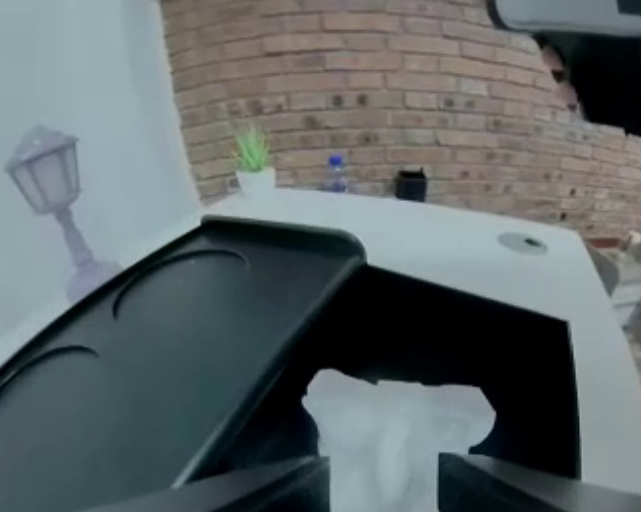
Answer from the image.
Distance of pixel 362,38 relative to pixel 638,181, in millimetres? approximately 1612 millimetres
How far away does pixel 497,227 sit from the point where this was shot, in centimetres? approximately 43.7 centimetres
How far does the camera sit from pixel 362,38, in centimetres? approximately 95.5 centimetres
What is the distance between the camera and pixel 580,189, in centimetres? approximately 116.7 centimetres
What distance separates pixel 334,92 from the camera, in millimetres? approximately 1047 millimetres
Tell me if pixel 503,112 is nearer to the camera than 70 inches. yes
